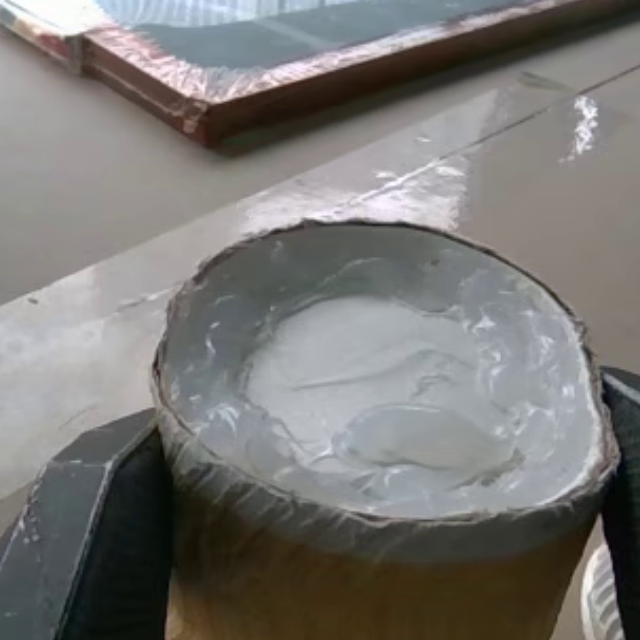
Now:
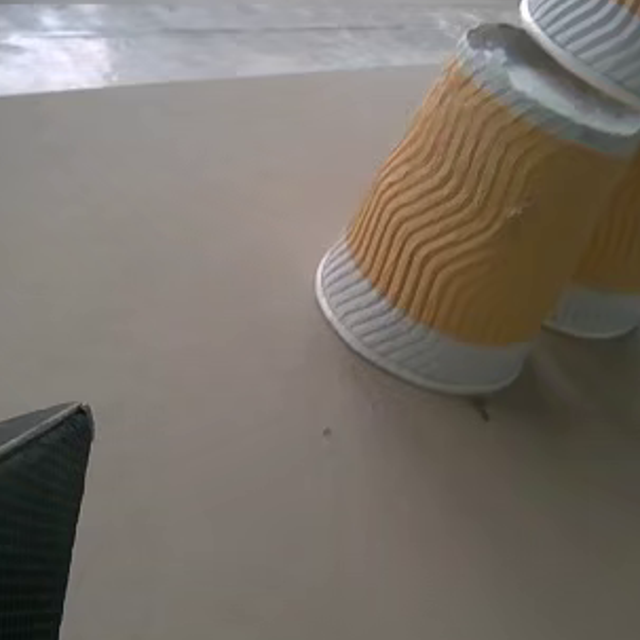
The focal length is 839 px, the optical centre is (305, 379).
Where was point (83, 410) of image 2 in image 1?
on the gripper
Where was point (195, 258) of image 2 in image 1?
out of view
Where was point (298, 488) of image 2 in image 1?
out of view
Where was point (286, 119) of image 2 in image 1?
hidden
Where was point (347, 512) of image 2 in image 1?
out of view
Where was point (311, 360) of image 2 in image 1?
out of view
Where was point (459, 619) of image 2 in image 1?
out of view
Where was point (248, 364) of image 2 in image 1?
out of view
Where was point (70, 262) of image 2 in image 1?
out of view
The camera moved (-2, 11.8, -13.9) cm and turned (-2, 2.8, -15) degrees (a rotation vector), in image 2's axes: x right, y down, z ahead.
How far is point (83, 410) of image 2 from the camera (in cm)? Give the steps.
Same point in image 1: it moves with the camera, so can't triangulate
Depth ~ 10.1 cm
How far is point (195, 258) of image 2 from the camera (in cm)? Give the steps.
Same point in image 1: out of view, so can't triangulate
Depth ~ 26.1 cm
